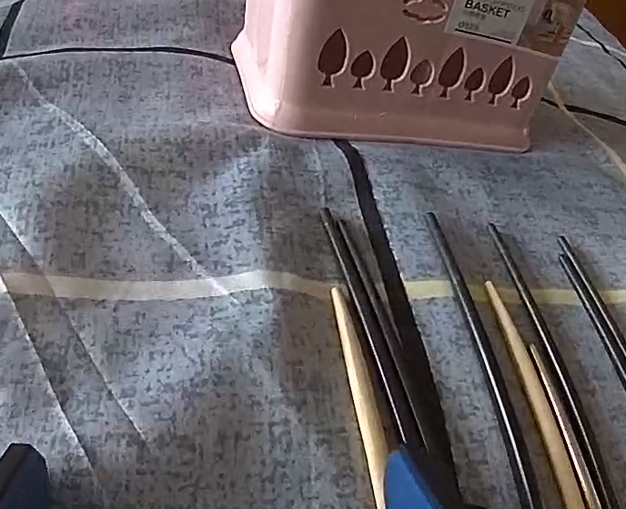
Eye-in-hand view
What's the distance to the spot at pixel (x=366, y=482) from the camera position, in cm? Tell me briefly.
=> Approximately 13.4 centimeters.
Of the spot at pixel (x=343, y=117) and the spot at pixel (x=173, y=381), which lies nearer to the camera? Tell me briefly.
=> The spot at pixel (x=173, y=381) is the nearer one.
Is the spot at pixel (x=578, y=286) farther from the camera than the spot at pixel (x=493, y=480), or is it the other way around? Tell me briefly.
=> That's the spot at pixel (x=578, y=286).
